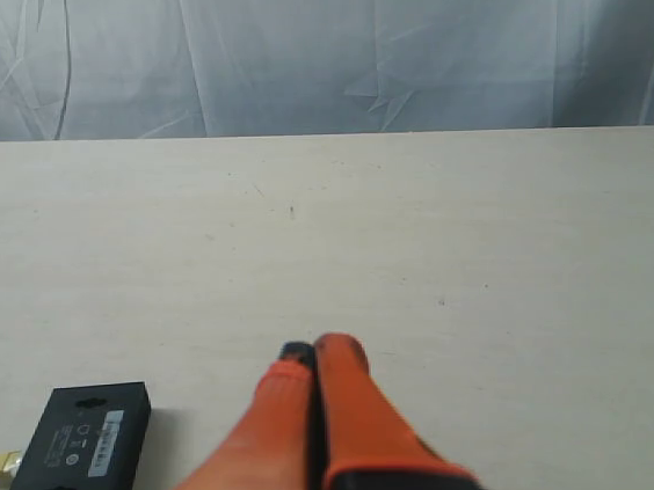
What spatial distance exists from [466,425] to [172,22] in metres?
0.651

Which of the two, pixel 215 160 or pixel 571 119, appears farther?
pixel 571 119

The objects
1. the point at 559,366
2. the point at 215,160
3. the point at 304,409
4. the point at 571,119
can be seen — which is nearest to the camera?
the point at 304,409

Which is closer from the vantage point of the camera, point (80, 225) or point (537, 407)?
point (537, 407)

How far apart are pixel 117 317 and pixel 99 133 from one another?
1.748 feet

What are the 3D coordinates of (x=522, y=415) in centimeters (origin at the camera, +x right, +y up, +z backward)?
(11.2, -9.8, -33.7)

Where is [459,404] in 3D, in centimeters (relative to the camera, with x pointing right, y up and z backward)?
(7.8, -9.5, -34.5)

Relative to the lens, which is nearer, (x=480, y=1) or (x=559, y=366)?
(x=559, y=366)

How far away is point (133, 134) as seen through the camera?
2.833ft

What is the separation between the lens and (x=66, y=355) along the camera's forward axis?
39.7cm

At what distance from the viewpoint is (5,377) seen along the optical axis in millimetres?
383

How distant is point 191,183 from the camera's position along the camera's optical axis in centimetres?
60.3

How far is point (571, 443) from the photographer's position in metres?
0.321

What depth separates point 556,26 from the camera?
0.699 meters

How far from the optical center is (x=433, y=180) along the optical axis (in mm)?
581

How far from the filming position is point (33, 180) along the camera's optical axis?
0.628 meters

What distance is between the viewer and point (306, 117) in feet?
2.664

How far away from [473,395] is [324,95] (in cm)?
53.9

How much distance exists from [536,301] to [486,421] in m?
0.118

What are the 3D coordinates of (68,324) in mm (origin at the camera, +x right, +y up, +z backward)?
(-192, -59, -423)

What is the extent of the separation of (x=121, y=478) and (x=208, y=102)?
62.1 cm

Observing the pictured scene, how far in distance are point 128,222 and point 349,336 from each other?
0.267m

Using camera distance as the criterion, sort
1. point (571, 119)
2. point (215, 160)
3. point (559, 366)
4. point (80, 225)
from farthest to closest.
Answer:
point (571, 119) → point (215, 160) → point (80, 225) → point (559, 366)
